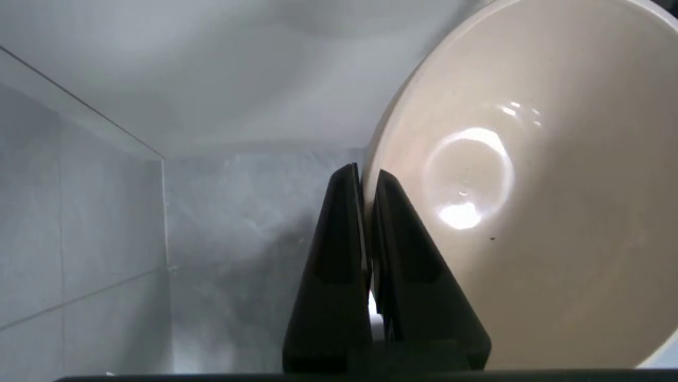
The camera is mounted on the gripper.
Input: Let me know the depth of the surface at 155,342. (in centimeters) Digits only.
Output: 66.2
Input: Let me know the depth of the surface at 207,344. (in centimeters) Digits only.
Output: 76.0
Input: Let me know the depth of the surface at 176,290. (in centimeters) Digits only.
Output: 73.7
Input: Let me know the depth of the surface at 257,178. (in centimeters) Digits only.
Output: 76.8
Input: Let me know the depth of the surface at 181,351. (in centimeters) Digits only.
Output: 74.9
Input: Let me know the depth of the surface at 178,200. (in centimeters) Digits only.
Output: 73.1
